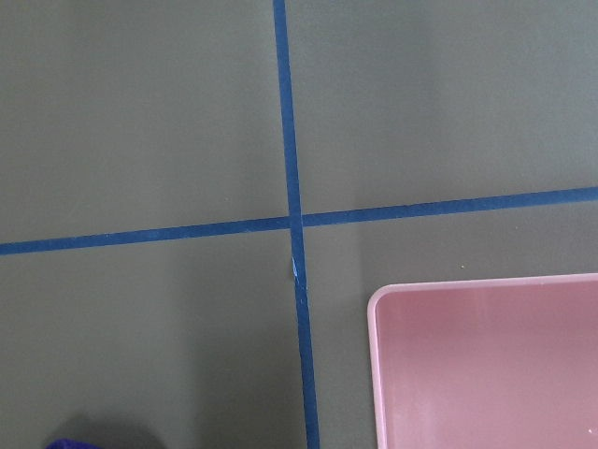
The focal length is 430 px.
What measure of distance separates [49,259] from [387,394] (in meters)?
0.307

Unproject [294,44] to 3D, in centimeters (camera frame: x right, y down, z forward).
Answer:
(-0.5, -15.1, 36.6)

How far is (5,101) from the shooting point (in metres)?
0.390

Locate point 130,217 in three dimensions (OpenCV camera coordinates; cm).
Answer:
(-14.6, -0.5, 37.1)

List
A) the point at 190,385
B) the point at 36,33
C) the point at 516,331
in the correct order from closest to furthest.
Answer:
the point at 516,331 < the point at 190,385 < the point at 36,33

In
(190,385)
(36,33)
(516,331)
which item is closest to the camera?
(516,331)

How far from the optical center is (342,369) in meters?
0.345

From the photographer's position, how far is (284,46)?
1.203ft

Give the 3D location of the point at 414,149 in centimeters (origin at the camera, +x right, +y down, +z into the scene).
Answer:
(9.2, -6.0, 35.0)

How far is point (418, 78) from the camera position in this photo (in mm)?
353

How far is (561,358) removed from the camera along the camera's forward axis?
1.071ft

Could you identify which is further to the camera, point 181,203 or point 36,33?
point 36,33

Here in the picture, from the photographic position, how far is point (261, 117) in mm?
365

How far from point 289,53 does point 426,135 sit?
134mm

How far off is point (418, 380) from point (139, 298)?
0.237m

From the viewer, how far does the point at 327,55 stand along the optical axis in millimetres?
362

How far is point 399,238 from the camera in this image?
34.7 cm

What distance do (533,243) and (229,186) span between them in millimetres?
248

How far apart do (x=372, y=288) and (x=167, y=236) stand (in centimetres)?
17.6

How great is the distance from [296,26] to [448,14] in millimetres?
126

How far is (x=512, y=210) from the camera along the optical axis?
0.339 metres
